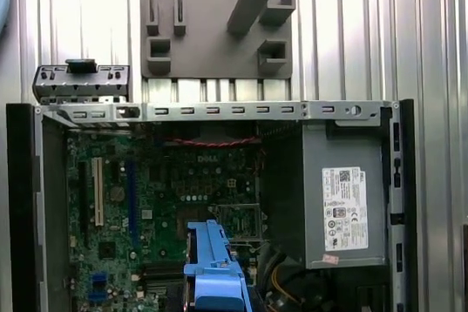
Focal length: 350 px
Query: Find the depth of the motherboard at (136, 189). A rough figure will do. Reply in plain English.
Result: Looking through the camera, the motherboard at (136, 189) is about 17 inches away.
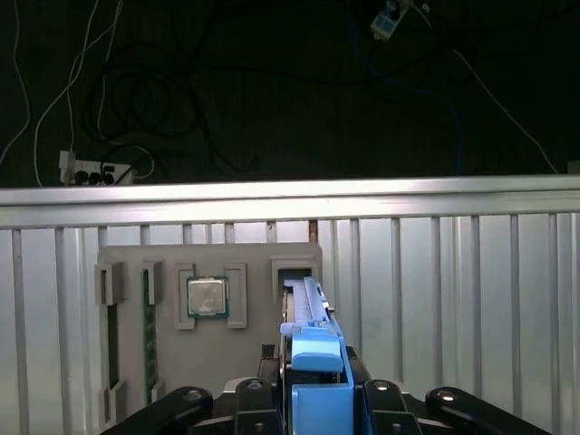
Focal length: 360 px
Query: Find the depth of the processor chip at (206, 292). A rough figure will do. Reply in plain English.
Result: Looking through the camera, the processor chip at (206, 292) is about 13 inches away.
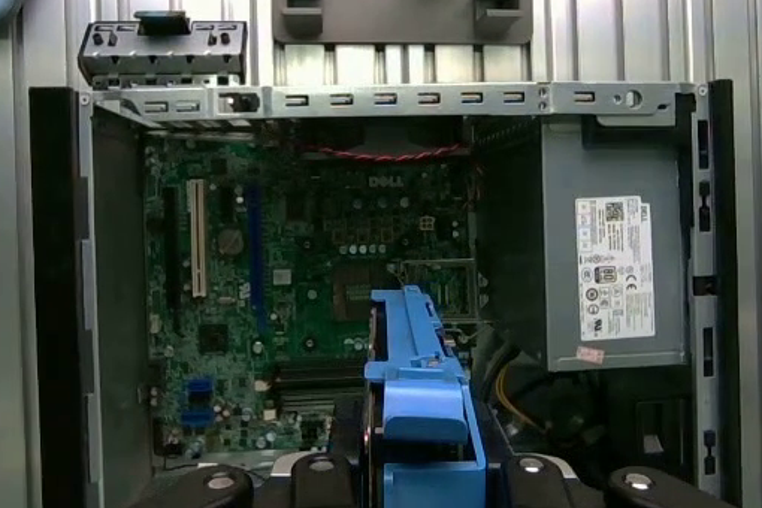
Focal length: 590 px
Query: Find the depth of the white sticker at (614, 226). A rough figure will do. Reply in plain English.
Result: Looking through the camera, the white sticker at (614, 226) is about 13 inches away.
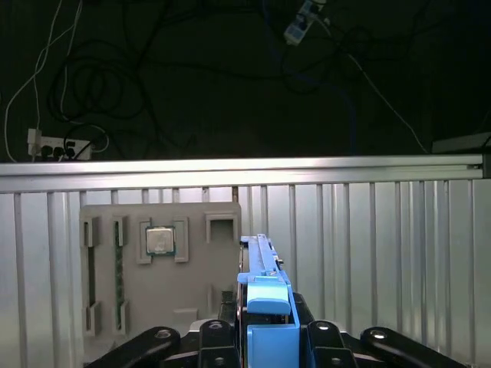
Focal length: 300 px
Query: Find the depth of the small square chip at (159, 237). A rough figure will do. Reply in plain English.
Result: Looking through the camera, the small square chip at (159, 237) is about 15 inches away.
